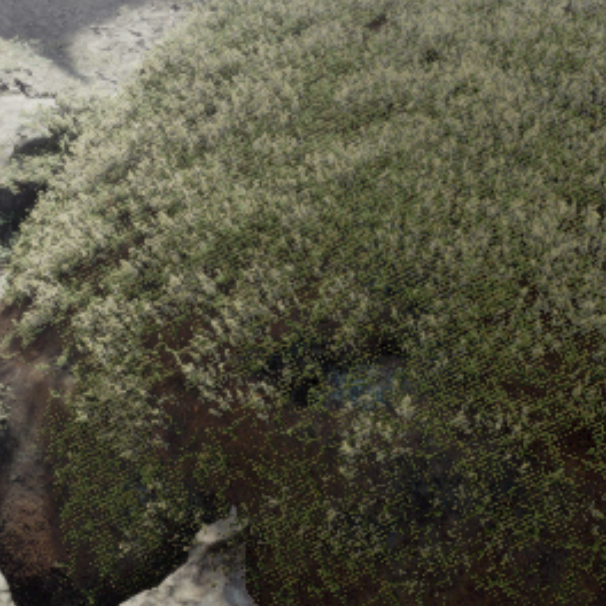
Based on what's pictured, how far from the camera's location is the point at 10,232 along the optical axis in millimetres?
8405

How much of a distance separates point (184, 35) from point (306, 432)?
5.17 meters

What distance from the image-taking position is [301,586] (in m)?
5.16

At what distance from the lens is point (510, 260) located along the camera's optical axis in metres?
5.42

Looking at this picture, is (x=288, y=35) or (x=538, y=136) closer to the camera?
(x=538, y=136)

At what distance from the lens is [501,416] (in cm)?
501

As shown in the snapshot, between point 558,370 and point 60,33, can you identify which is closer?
point 558,370

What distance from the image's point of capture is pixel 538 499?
16.0 ft

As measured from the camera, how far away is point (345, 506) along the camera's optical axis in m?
5.16

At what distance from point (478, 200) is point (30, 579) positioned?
14.0 feet

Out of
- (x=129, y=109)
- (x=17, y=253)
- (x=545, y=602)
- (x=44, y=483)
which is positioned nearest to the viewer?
(x=545, y=602)

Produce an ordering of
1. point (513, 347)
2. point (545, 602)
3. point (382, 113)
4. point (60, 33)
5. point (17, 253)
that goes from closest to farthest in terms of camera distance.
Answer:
point (545, 602)
point (513, 347)
point (382, 113)
point (17, 253)
point (60, 33)

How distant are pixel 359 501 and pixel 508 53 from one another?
4324 mm

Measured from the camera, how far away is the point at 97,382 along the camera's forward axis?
5.80 metres

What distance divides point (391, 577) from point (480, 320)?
5.75 ft

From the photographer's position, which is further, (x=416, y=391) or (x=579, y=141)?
(x=579, y=141)

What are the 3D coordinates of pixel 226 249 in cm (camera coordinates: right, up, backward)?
(-62, 47, -596)

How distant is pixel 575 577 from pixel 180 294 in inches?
129

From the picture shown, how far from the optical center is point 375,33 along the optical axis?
753cm

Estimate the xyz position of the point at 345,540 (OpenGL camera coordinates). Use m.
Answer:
(0.28, -1.47, -5.12)

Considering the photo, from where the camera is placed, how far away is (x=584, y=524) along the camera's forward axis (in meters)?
4.80

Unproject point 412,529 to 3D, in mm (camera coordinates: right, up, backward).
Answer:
(677, -1344, -4908)

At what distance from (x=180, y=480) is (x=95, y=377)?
0.99m
